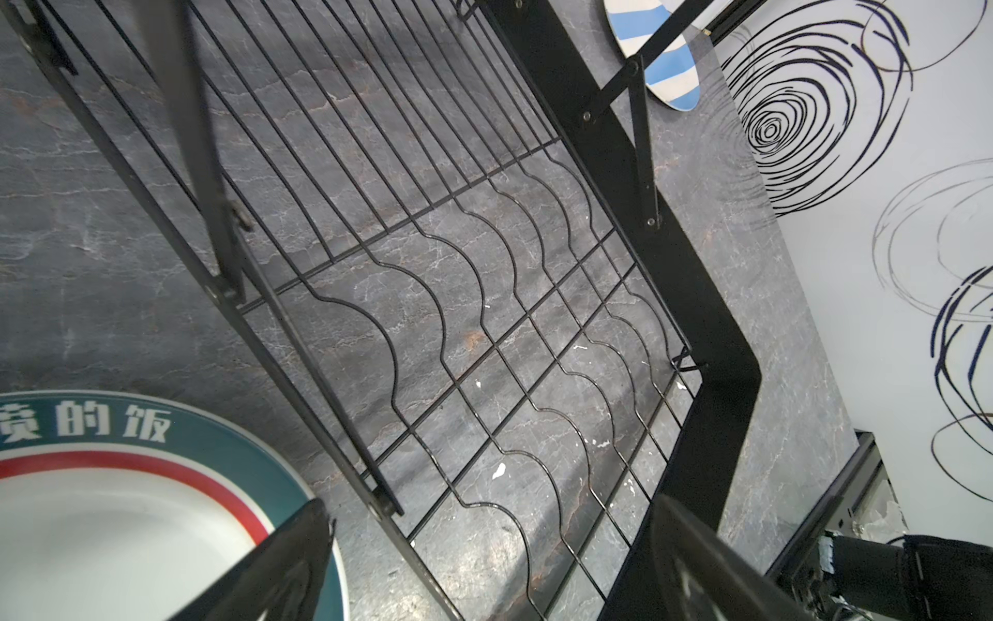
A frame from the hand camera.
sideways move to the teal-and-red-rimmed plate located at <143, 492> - Left: 0.14m.
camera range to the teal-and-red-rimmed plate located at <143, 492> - 0.14m.
